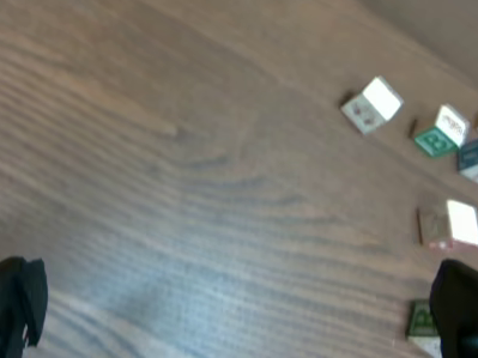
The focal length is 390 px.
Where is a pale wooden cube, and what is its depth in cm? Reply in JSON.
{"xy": [370, 110], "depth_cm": 31.9}
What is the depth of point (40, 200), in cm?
21.9
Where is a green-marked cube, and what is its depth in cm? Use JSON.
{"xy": [440, 132], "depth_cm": 33.7}
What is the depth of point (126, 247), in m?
0.226
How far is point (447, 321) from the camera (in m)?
0.087
